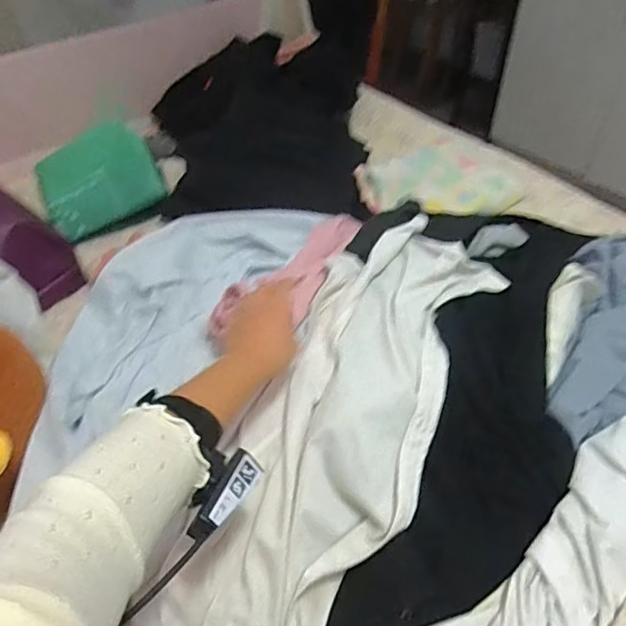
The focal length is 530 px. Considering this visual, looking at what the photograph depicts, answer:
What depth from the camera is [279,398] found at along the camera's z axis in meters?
0.57

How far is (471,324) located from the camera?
0.57m

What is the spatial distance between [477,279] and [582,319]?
12.9 centimetres

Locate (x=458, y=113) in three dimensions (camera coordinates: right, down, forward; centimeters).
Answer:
(62.3, -85.7, 228.0)

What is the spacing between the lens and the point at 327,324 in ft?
1.97

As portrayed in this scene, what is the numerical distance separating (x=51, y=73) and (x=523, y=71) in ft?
4.91

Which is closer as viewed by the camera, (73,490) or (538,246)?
(73,490)

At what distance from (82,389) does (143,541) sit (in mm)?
420

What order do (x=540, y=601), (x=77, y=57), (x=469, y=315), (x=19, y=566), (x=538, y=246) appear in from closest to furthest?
(x=19, y=566) < (x=540, y=601) < (x=469, y=315) < (x=538, y=246) < (x=77, y=57)

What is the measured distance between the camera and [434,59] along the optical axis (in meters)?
2.30

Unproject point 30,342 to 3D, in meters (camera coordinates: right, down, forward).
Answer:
(-0.399, 0.041, 0.752)

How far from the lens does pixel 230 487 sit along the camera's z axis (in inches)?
16.04

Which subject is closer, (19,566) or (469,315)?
(19,566)

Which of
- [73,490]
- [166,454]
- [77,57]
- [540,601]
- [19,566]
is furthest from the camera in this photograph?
[77,57]

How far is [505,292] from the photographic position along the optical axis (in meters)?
0.60

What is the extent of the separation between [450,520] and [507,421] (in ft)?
0.38

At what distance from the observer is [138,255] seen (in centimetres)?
82.2

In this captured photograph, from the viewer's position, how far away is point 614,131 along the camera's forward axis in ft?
5.50

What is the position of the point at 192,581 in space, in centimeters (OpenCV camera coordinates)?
(-11.1, 24.8, 49.0)

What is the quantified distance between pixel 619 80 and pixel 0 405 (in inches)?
71.79

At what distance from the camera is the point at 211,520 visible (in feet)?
1.26

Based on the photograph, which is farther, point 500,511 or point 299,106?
point 299,106

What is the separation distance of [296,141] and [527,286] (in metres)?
0.62
